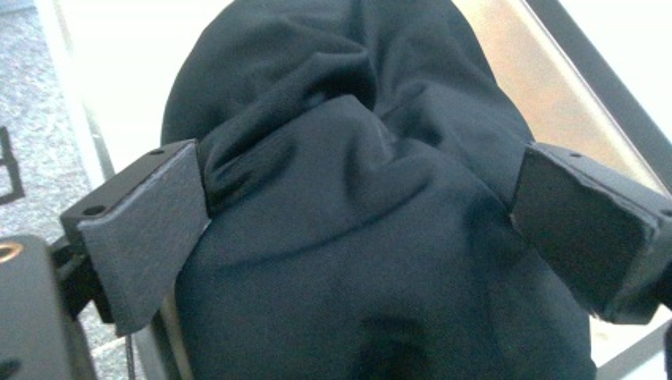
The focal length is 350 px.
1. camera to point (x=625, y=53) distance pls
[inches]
10.2 in
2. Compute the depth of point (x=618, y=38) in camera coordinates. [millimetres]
263 mm
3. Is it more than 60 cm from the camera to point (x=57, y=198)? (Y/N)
Y
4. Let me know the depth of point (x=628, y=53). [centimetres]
26.0 cm
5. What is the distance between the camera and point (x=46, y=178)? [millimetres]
893 mm
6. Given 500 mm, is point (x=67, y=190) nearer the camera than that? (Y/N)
N
